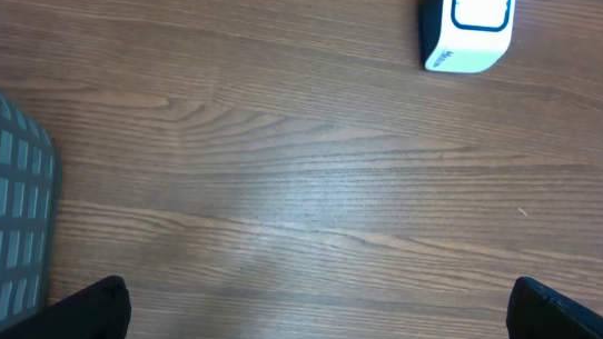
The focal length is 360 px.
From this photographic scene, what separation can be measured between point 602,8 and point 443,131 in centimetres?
33.8

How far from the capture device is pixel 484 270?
418 mm

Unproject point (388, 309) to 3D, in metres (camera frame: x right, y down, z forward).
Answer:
(0.096, 0.155, 0.394)

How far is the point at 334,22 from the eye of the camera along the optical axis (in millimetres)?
450

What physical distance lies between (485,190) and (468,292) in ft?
0.409

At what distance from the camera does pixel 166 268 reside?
37.2 centimetres

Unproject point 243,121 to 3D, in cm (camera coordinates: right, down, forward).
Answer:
(-6.6, -5.4, 41.1)

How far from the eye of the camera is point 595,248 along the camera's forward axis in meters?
0.444

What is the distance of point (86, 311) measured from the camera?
0.259 feet

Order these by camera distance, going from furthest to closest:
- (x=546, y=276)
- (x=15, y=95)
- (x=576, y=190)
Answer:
(x=576, y=190) > (x=546, y=276) > (x=15, y=95)

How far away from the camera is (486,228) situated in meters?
0.428

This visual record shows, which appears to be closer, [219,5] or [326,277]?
[326,277]

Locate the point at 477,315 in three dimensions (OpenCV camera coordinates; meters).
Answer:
(0.203, 0.168, 0.407)

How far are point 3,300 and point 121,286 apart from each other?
0.255m

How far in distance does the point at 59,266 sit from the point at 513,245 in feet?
1.644

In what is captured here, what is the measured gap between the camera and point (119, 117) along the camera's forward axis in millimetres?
393

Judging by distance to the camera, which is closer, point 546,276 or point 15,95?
point 15,95

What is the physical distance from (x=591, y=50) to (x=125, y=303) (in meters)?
0.647

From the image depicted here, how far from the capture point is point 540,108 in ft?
1.542

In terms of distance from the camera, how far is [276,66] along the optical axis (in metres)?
0.429

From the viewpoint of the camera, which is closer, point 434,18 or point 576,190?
point 434,18

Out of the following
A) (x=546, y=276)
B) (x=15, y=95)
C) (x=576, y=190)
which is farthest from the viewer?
(x=576, y=190)

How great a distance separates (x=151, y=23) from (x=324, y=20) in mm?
203
